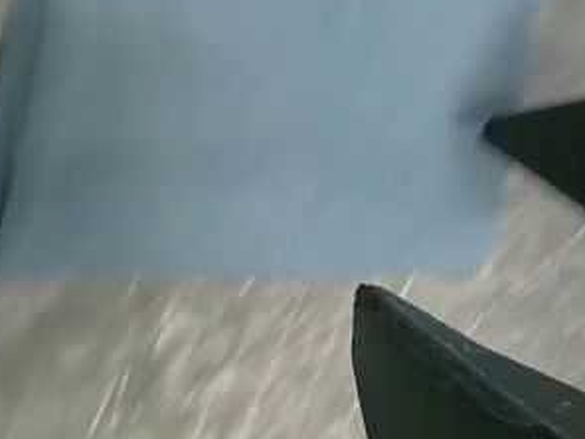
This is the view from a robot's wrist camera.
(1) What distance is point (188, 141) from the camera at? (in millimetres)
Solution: 293 mm
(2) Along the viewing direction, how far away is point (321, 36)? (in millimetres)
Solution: 332 mm
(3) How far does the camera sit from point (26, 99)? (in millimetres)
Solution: 240 mm
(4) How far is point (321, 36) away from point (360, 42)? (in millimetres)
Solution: 26 mm
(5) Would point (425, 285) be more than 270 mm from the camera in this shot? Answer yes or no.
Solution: Yes
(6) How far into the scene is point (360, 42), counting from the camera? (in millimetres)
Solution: 351 mm
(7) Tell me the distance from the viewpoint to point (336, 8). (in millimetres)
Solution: 335 mm
